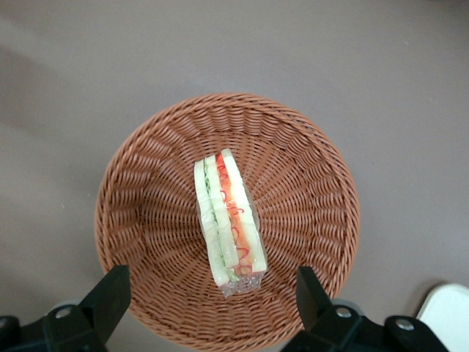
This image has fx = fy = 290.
Please report the left/right offset of the basket at column 146, row 220 from the gripper. Give it in inches. Positive means right.
-3.9
Which direction and how far sideways to align the fingertips with the sandwich at column 229, row 220? Give it in inches. Positive means right.
0.2
How far forward of the tool tip is the sandwich at column 229, row 220, along the tool axis? Give it in inches.
4.2
How far forward is the basket at column 146, row 220, measured from the fingertips along where the gripper points? Give it in inches.
7.4
